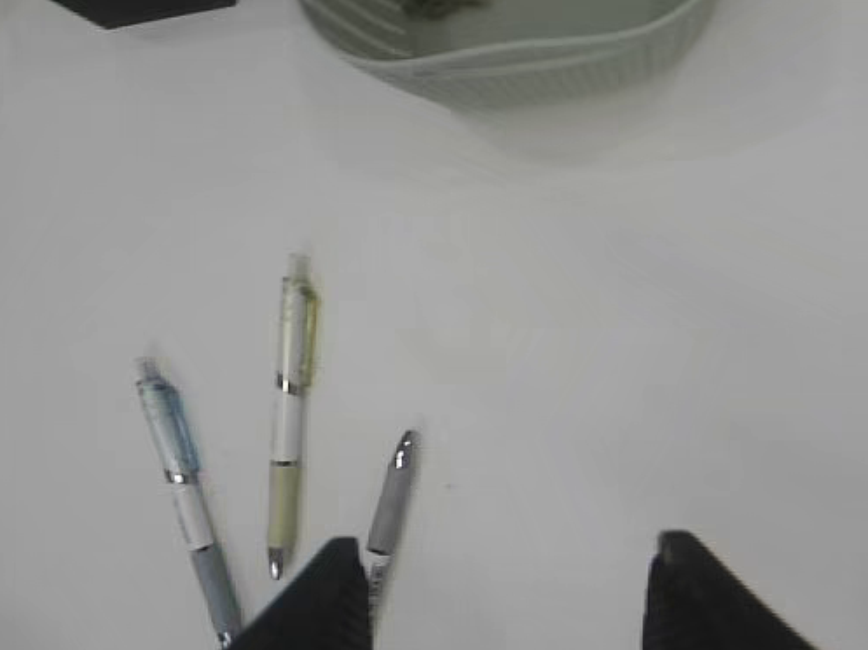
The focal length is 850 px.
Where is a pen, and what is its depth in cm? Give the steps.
Pixel: (299, 297)
Opposite edges: (280, 577), (302, 255)
Size in the image = sqrt((302 - 280)^2 + (577 - 255)^2) = 323 px
True size ≈ 14.8 cm
Distance from the camera = focal length * true size / size in the image = 850 * 14.8 / 323 = 38.9 cm
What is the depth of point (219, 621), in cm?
39.6
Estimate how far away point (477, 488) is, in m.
0.376
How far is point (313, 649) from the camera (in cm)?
8.8
